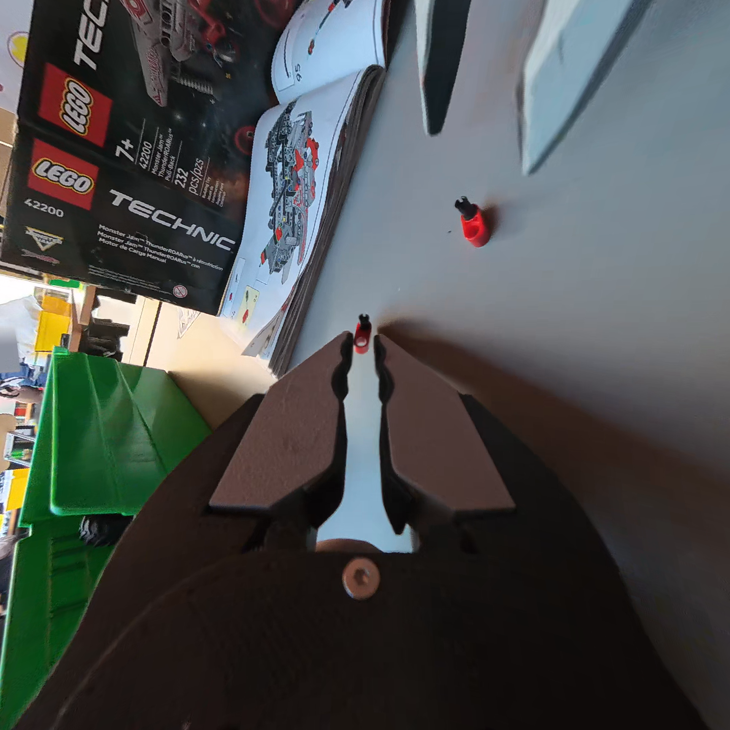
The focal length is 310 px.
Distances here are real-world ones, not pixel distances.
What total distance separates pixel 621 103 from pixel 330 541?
207 mm

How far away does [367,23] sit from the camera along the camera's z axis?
17.1 centimetres

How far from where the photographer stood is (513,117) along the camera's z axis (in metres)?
0.122

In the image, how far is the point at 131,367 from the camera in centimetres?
34.9

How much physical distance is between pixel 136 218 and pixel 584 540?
309 mm

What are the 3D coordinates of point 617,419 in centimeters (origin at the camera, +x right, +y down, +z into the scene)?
(7.4, 1.6, 9.0)

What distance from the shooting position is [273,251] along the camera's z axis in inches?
8.94

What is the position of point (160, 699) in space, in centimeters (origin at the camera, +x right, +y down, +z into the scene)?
(-2.6, 4.2, 3.9)

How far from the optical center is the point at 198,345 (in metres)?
0.325

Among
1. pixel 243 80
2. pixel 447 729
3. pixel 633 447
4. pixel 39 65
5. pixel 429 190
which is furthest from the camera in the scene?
pixel 243 80

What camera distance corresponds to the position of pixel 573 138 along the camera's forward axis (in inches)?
4.19

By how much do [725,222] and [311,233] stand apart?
0.174m

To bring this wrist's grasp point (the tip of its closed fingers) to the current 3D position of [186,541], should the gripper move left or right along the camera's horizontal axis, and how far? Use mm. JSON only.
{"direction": "left", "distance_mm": 34}

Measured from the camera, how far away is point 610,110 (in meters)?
0.100

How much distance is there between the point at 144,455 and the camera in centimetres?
19.5

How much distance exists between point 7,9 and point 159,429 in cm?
37.4

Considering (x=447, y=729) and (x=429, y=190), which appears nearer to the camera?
(x=447, y=729)

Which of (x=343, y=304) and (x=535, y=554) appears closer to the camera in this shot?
(x=535, y=554)

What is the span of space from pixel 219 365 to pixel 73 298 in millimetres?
1984

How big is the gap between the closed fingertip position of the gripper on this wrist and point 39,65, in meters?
0.244

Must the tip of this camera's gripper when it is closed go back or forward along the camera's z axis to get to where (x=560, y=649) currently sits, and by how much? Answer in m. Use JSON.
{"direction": "back", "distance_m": 0.110}

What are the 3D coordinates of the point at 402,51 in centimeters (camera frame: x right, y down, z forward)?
(2.1, -17.4, 17.0)

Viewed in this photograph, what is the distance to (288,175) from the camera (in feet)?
0.702

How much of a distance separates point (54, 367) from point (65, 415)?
0.331ft

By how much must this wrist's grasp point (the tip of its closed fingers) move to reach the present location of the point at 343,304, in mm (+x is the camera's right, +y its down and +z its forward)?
(-12, -20, 26)

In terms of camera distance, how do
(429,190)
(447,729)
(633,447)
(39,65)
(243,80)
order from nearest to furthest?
1. (447,729)
2. (633,447)
3. (429,190)
4. (39,65)
5. (243,80)

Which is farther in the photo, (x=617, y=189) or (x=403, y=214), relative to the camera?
(x=403, y=214)
